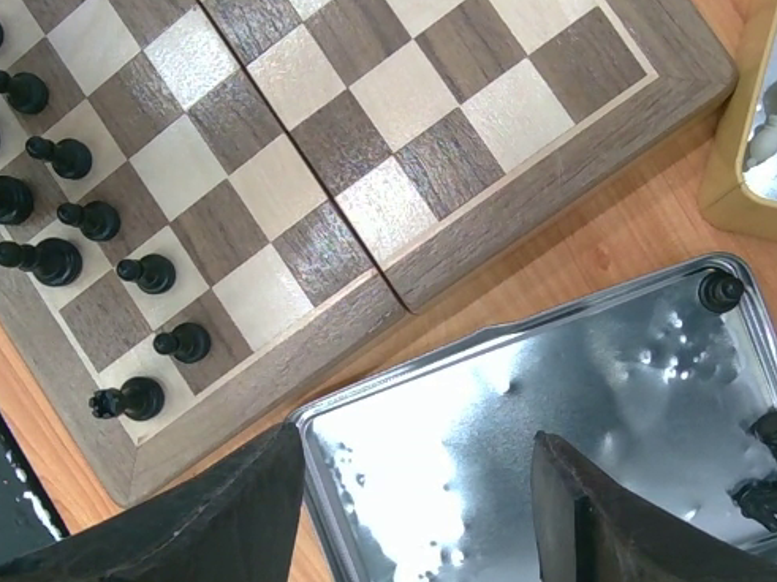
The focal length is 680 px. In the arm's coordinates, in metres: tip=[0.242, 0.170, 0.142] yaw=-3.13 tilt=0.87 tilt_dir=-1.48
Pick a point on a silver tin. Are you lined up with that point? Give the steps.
Silver tin: at (636, 374)
Spot straight below the gripper: (460, 401)
Error right in the picture ≈ 0.070 m
Error up in the picture ≈ 0.011 m
Picture right, in the arm's axes = (cos(yaw), sin(yaw)) = (cos(-3.13), sin(-3.13)) = (-1.000, -0.012)
Picture up, in the arm's axes = (-sin(yaw), cos(yaw)) = (0.012, -1.000)
Move = error right × picture right + error up × picture up = 0.070 × (-1.000, -0.012) + 0.011 × (0.012, -1.000) = (-0.070, -0.012) m
Target = tip + move = (0.242, 0.170) + (-0.070, -0.012) = (0.172, 0.158) m
Distance to move = √((-0.070)² + (-0.012)²) = 0.071 m
Lined up (within 0.02 m)? 0.071 ≥ 0.02, so no
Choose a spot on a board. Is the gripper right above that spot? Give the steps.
Board: at (203, 176)
Spot straight below the gripper: (460, 401)
Error right in the picture ≈ -0.096 m
Error up in the picture ≈ 0.089 m
Picture right, in the arm's axes = (cos(yaw), sin(yaw)) = (cos(-3.13), sin(-3.13)) = (-1.000, -0.012)
Picture up, in the arm's axes = (-sin(yaw), cos(yaw)) = (0.012, -1.000)
Move = error right × picture right + error up × picture up = -0.096 × (-1.000, -0.012) + 0.089 × (0.012, -1.000) = (0.097, -0.088) m
Target = tip + move = (0.242, 0.170) + (0.097, -0.088) = (0.339, 0.082) m
Distance to move = √(0.097² + (-0.088)²) = 0.131 m
Lined up (within 0.02 m)? 0.131 ≥ 0.02, so no
